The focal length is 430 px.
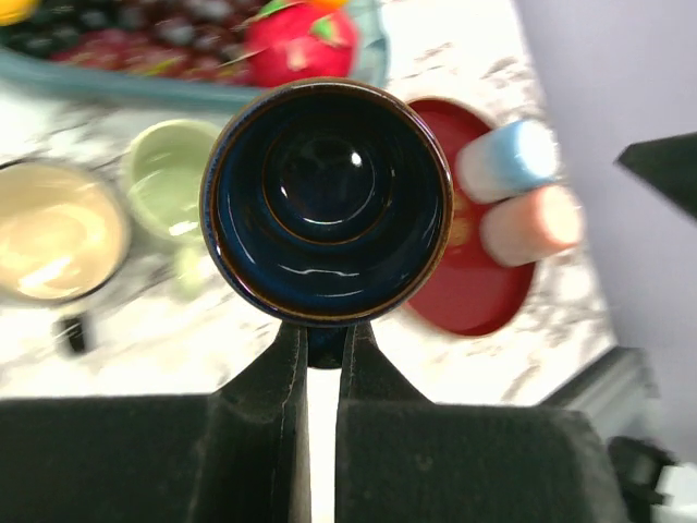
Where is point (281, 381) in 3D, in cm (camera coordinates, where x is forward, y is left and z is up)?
(8.5, 1.4, -2.3)

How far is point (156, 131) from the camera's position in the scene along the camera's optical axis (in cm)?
29.4

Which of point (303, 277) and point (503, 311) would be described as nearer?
point (303, 277)

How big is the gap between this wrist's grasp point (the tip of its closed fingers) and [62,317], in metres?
0.206

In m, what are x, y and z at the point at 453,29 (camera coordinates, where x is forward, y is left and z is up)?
(0.605, -0.146, 0.339)

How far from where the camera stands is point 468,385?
527mm

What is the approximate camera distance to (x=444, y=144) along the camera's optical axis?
0.558 m

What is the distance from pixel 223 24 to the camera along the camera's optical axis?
0.323m

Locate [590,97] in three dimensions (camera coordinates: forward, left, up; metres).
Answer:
(0.680, -0.386, 0.273)

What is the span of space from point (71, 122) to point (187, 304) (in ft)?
0.573

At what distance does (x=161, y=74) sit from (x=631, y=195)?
0.684 meters

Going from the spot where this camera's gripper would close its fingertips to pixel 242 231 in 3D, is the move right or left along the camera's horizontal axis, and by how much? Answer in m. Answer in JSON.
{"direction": "left", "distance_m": 0.023}

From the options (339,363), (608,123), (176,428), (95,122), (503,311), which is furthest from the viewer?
(608,123)

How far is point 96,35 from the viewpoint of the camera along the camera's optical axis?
1.061 ft

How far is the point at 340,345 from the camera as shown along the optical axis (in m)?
0.112

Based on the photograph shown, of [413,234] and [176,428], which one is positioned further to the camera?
[413,234]

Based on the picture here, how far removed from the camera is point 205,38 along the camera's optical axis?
32.1 cm

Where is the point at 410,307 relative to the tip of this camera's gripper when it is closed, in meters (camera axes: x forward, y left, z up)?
(0.326, -0.072, -0.027)

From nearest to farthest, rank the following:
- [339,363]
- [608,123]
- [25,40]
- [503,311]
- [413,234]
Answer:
1. [339,363]
2. [413,234]
3. [25,40]
4. [503,311]
5. [608,123]

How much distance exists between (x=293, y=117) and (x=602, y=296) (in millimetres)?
749

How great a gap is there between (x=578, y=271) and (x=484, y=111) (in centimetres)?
29.9

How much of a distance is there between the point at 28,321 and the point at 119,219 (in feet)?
0.376

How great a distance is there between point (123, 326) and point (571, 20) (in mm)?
769

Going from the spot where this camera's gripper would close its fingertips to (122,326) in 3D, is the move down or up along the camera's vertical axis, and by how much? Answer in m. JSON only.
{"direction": "down", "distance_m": 0.029}

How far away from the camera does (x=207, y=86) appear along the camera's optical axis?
0.317m

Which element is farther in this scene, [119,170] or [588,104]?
[588,104]

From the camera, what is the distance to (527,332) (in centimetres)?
59.7
